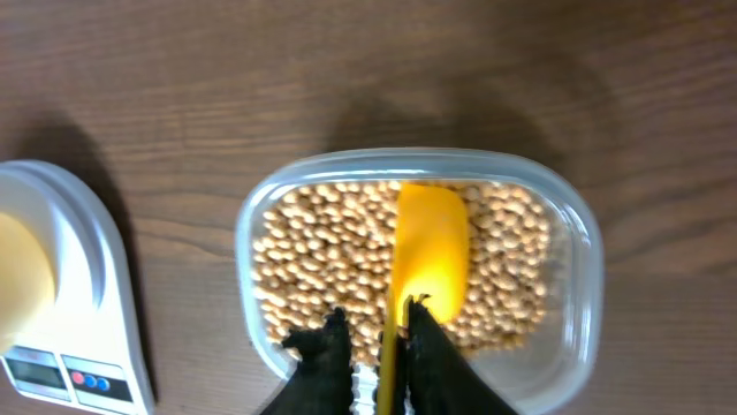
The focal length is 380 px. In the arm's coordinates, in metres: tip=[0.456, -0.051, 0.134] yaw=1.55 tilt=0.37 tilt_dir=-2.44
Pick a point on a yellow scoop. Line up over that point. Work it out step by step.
Yellow scoop: pixel (431, 248)
Spot straight below the gripper: (405, 263)
Offset right in the picture ≈ 0.010 m
Offset up in the picture ≈ 0.006 m
Picture right, in the arm's axes = (cos(yaw), sin(yaw)) = (cos(1.55), sin(1.55)) = (0.021, 1.000)
Picture up, in the arm's axes = (-sin(yaw), cos(yaw)) = (-1.000, 0.021)
Move = offset right × picture right + offset up × picture up = 0.010 × (0.021, 1.000) + 0.006 × (-1.000, 0.021) = (-0.006, 0.010) m
Target = tip + move = (0.456, -0.051) + (-0.006, 0.010) = (0.450, -0.041) m
Length of the move = √((-0.006)² + 0.010²) = 0.012 m
Already lined up (within 0.02 m)? 0.012 < 0.02, so yes
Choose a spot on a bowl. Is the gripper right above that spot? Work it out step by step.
Bowl: pixel (538, 374)
Spot straight below the gripper: (405, 263)
Offset right in the picture ≈ 0.060 m
Offset up in the picture ≈ -0.051 m
Picture right, in the arm's axes = (cos(yaw), sin(yaw)) = (cos(1.55), sin(1.55)) = (0.021, 1.000)
Picture up, in the arm's axes = (-sin(yaw), cos(yaw)) = (-1.000, 0.021)
Move = offset right × picture right + offset up × picture up = 0.060 × (0.021, 1.000) + (-0.051) × (-1.000, 0.021) = (0.052, 0.059) m
Target = tip + move = (0.456, -0.051) + (0.052, 0.059) = (0.508, 0.008) m
Length of the move = √(0.052² + 0.059²) = 0.079 m
Lined up (within 0.02 m)? 0.079 ≥ 0.02, so no
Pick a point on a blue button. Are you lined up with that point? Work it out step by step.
Blue button: pixel (104, 384)
Spot straight below the gripper: (405, 263)
Offset right in the picture ≈ -0.263 m
Offset up in the picture ≈ -0.151 m
Picture right, in the arm's axes = (cos(yaw), sin(yaw)) = (cos(1.55), sin(1.55)) = (0.021, 1.000)
Picture up, in the arm's axes = (-sin(yaw), cos(yaw)) = (-1.000, 0.021)
Move = offset right × picture right + offset up × picture up = -0.263 × (0.021, 1.000) + (-0.151) × (-1.000, 0.021) = (0.145, -0.266) m
Target = tip + move = (0.456, -0.051) + (0.145, -0.266) = (0.601, -0.317) m
Length of the move = √(0.145² + (-0.266)²) = 0.303 m
Lined up (within 0.02 m)? 0.303 ≥ 0.02, so no
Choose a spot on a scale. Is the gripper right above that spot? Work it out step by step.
Scale: pixel (73, 363)
Spot straight below the gripper: (405, 263)
Offset right in the picture ≈ -0.290 m
Offset up in the picture ≈ -0.134 m
Picture right, in the arm's axes = (cos(yaw), sin(yaw)) = (cos(1.55), sin(1.55)) = (0.021, 1.000)
Picture up, in the arm's axes = (-sin(yaw), cos(yaw)) = (-1.000, 0.021)
Move = offset right × picture right + offset up × picture up = -0.290 × (0.021, 1.000) + (-0.134) × (-1.000, 0.021) = (0.128, -0.293) m
Target = tip + move = (0.456, -0.051) + (0.128, -0.293) = (0.584, -0.344) m
Length of the move = √(0.128² + (-0.293)²) = 0.320 m
Lined up (within 0.02 m)? 0.320 ≥ 0.02, so no
